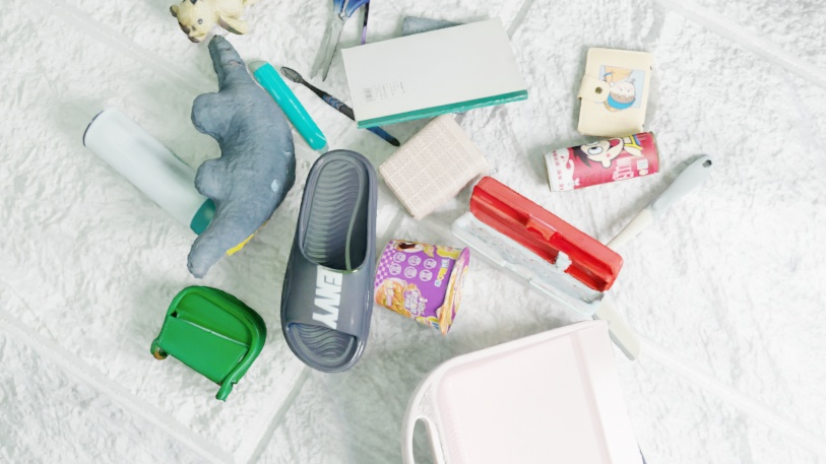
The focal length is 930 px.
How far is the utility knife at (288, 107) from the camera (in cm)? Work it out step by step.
Edges: (254, 61), (325, 150)
Actual size parallel to the image plane ≈ 15.0 cm
Apparent size = sqrt((325 - 254)^2 + (150 - 61)^2) = 114 px
Distance = focal length * actual size / apparent size = 930 * 15.0 / 114 = 122.4 cm
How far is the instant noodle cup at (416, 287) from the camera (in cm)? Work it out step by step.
Edges: (462, 248), (442, 334)
Actual size parallel to the image plane ≈ 10.9 cm
Apparent size = sqrt((462 - 442)^2 + (334 - 248)^2) = 88 px
Distance = focal length * actual size / apparent size = 930 * 10.9 / 88 = 115.2 cm
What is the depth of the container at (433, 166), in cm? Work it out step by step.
Edges: (395, 196), (470, 138)
Actual size parallel to the image plane ≈ 11.8 cm
Apparent size = sqrt((470 - 395)^2 + (196 - 138)^2) = 95 px
Distance = focal length * actual size / apparent size = 930 * 11.8 / 95 = 115.5 cm
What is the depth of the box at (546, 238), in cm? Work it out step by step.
Edges: (468, 201), (611, 287)
Actual size parallel to the image plane ≈ 20.1 cm
Apparent size = sqrt((611 - 468)^2 + (287 - 201)^2) = 167 px
Distance = focal length * actual size / apparent size = 930 * 20.1 / 167 = 111.9 cm
